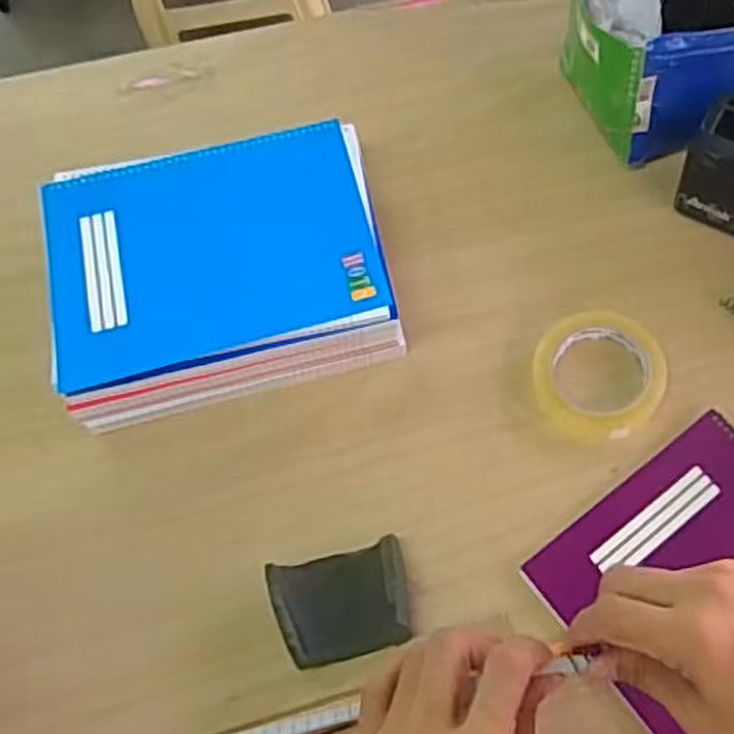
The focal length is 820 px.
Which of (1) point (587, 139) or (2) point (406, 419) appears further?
(1) point (587, 139)

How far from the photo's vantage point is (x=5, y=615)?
675 mm

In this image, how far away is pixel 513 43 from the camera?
0.835m

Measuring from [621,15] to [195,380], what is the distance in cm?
49.6

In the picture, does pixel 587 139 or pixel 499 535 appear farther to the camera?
pixel 587 139

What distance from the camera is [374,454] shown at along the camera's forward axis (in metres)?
0.660

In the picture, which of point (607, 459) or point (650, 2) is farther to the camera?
point (650, 2)

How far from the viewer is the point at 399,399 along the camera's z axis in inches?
26.72

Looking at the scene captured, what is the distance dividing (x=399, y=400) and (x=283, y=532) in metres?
0.135

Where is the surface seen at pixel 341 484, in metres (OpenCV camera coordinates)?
(-0.013, 0.090, 0.651)

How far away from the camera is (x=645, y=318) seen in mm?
678

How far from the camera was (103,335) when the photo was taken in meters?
0.694

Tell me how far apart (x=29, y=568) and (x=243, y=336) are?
0.232 meters

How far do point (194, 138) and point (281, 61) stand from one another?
120mm

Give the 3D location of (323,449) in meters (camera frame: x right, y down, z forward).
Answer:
(-0.027, 0.065, 0.671)

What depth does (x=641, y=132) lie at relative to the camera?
2.315 ft

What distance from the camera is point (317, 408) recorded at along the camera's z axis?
690mm

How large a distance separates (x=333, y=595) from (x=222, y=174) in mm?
374

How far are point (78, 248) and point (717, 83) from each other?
56.6 cm

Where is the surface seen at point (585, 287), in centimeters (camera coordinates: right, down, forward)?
(19.6, -7.0, 69.9)

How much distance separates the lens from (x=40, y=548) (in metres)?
0.692
